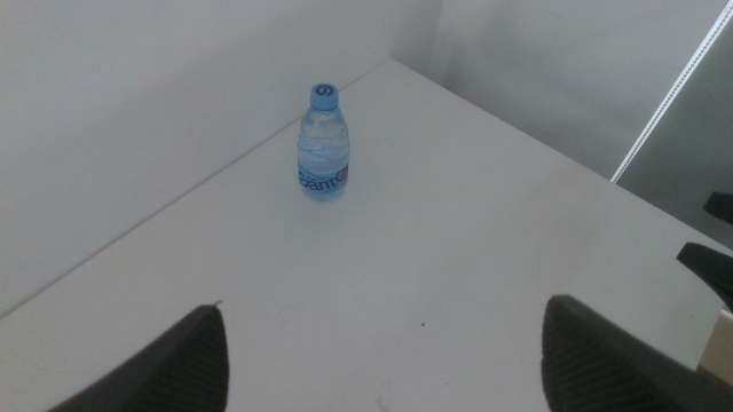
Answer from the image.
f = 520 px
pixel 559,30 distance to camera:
33.2 in
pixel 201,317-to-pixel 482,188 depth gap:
24.7 in
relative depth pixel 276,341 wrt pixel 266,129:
-7.1 in
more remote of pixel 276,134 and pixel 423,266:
pixel 276,134
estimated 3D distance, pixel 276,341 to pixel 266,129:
12.7 in
